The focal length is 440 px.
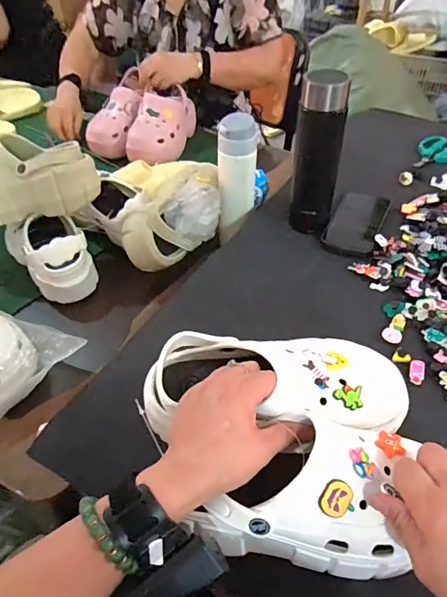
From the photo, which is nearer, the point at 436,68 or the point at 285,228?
the point at 285,228

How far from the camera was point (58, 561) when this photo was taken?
0.914ft

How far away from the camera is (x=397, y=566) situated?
306 millimetres

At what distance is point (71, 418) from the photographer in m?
0.49

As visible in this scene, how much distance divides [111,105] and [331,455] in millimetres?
1017

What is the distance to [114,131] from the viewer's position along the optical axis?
1086 millimetres

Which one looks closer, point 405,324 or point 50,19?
point 405,324

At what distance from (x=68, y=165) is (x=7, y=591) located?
60.0 cm

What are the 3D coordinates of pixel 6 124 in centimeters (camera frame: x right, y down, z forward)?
(-56.9, -44.4, 123.3)

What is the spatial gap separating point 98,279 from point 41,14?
1.38 meters

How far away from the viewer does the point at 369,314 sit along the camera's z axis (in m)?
0.58

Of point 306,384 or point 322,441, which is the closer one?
point 322,441

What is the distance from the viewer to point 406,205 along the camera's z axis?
2.394 feet

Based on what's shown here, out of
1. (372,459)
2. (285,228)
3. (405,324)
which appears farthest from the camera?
(285,228)

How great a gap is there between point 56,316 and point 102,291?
90 millimetres

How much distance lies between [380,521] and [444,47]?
249.3cm

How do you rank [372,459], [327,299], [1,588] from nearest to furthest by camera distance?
1. [1,588]
2. [372,459]
3. [327,299]

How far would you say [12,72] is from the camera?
1.70m

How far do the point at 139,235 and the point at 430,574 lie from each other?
0.60m

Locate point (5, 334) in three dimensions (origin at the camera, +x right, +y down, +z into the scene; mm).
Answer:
(-298, 52, 600)

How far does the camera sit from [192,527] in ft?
1.07

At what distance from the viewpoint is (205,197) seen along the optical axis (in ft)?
2.25

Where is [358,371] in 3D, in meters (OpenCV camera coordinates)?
(0.124, 0.069, 0.394)
